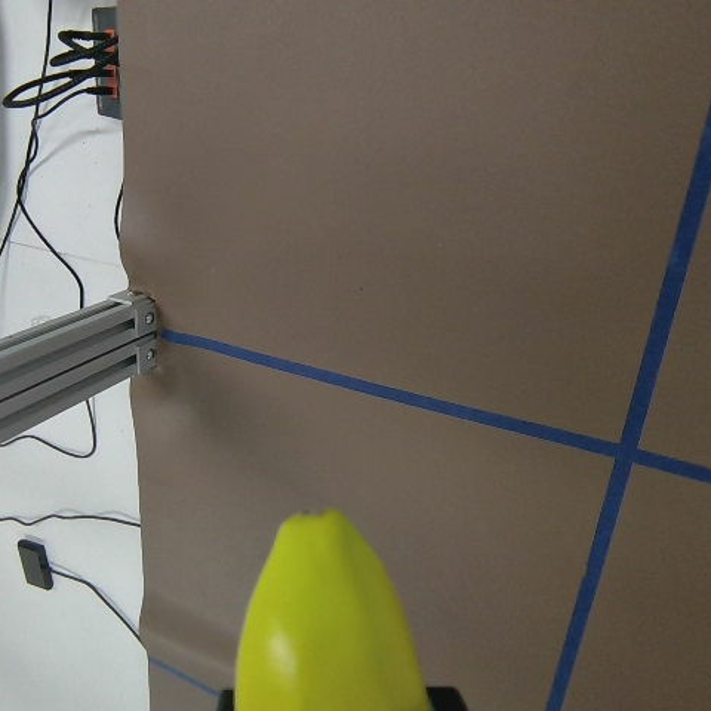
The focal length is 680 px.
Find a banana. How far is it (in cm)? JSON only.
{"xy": [328, 645], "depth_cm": 15.3}
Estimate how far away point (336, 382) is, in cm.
51.6
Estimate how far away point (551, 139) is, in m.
0.392
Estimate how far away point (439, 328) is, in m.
0.462
